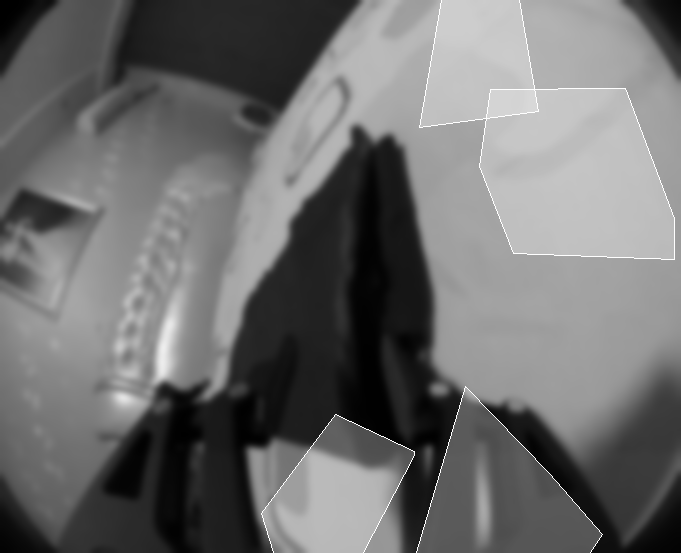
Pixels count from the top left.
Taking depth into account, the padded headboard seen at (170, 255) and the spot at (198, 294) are 0.30 m apart.
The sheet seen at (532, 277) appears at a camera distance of 0.08 m.
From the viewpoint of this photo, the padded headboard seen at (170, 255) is 1.17 m away.
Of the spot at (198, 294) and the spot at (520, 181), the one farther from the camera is the spot at (198, 294).
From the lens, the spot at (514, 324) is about 0.08 m away.
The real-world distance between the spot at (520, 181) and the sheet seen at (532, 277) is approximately 0.05 m.
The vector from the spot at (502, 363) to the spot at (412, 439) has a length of 0.05 m.
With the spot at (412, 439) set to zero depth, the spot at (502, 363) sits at 0.02 m.
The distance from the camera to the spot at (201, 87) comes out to 1.83 m.
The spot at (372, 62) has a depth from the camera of 0.30 m.
